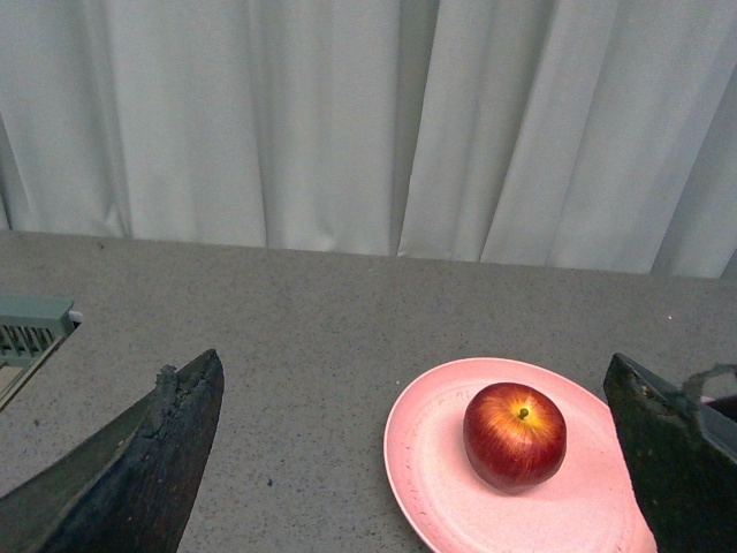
The apple appears at a camera distance of 35 cm.
The width across the apple works out to 8 cm.
